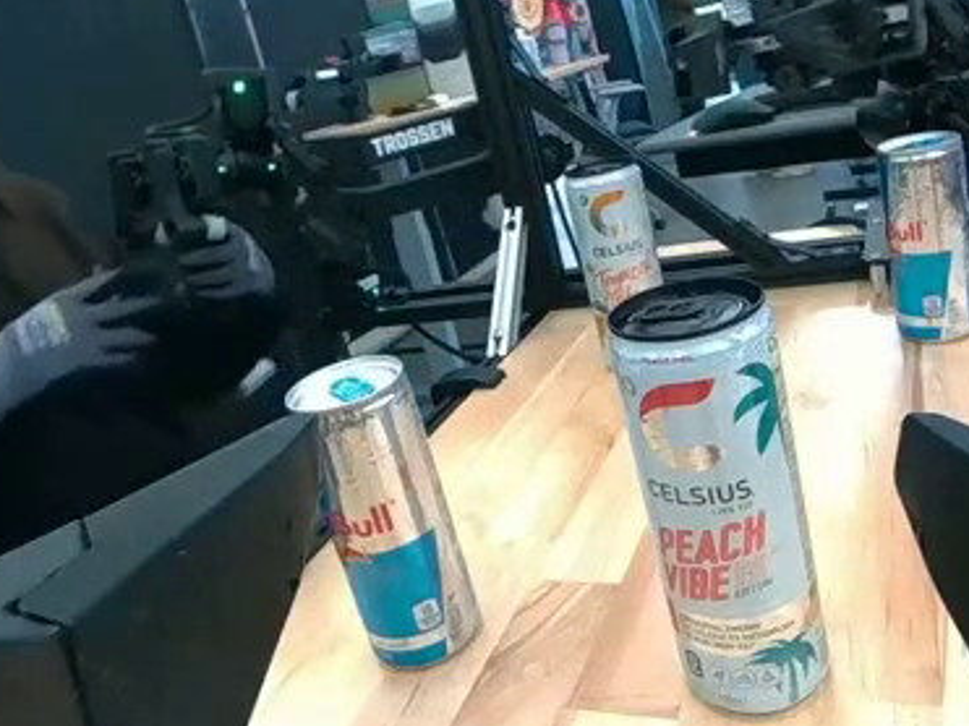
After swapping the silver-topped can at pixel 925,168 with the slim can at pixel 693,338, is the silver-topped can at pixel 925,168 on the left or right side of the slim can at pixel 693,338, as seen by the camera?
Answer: Left
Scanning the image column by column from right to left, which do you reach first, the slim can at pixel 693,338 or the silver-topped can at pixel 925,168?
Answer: The silver-topped can
